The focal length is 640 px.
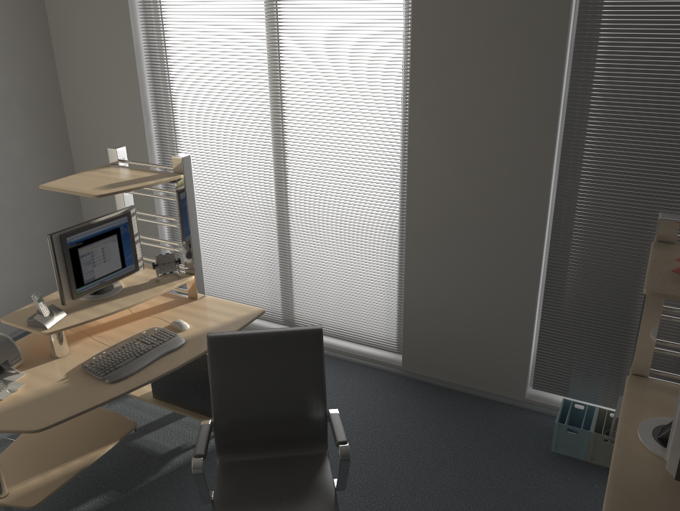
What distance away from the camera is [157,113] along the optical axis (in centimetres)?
451

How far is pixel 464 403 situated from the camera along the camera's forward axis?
3922 mm

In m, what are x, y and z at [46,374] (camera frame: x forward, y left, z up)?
(2.95, 1.37, -0.55)

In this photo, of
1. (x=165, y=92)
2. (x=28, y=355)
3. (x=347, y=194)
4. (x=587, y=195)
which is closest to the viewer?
(x=28, y=355)

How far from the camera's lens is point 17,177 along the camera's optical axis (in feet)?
15.0

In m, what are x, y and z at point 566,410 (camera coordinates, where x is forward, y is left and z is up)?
(3.65, -1.29, -0.89)

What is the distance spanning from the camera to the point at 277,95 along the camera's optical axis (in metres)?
4.01

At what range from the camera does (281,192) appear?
4259 millimetres

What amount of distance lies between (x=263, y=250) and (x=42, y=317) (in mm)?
1729

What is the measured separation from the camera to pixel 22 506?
2.81 m

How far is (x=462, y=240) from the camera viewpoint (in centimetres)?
370

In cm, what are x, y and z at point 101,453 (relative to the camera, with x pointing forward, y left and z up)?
(312, 117, -97)

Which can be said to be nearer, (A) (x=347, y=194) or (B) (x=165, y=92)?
(A) (x=347, y=194)

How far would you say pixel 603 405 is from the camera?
12.2 ft

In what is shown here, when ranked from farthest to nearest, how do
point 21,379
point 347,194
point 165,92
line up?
point 165,92, point 347,194, point 21,379

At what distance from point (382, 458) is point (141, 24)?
321 centimetres

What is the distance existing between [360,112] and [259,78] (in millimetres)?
725

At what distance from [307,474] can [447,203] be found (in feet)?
5.75

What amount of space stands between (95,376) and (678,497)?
2.36m

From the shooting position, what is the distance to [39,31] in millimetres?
4537

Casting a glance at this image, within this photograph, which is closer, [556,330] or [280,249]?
[556,330]

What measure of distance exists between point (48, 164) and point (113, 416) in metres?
2.31
